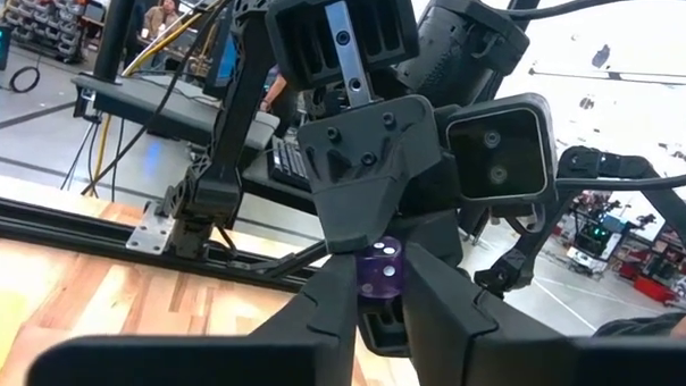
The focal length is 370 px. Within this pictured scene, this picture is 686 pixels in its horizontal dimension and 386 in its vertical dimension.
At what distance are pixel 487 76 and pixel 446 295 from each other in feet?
0.630

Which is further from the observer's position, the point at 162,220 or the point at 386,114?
the point at 162,220

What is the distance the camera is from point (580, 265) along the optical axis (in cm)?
482.0

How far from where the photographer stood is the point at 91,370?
0.115 feet

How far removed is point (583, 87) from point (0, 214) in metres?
5.077

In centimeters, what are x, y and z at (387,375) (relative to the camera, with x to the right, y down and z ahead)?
(6.3, 25.7, 51.5)

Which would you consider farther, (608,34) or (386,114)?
(608,34)

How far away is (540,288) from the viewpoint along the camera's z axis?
12.224ft

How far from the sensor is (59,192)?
61.3cm

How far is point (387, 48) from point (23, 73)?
17.805 ft

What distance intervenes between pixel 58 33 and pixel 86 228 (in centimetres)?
582.4

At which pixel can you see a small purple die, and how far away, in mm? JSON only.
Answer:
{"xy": [379, 268], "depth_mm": 101}

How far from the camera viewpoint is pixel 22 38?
4665 mm

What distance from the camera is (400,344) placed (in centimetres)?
19.5

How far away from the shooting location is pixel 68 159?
2.744m

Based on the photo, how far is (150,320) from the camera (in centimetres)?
44.5

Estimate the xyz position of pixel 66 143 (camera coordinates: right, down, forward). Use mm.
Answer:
(-2248, -401, 2979)

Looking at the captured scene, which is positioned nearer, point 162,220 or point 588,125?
point 162,220
